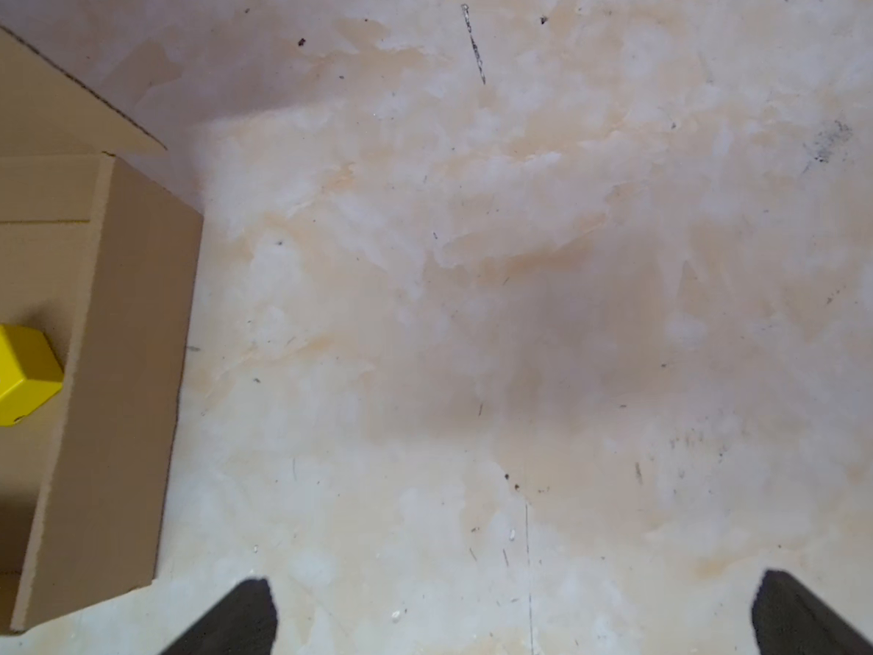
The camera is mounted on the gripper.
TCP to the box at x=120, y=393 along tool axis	3.9 inches
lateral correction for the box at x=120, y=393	Left
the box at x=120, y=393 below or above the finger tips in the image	Above
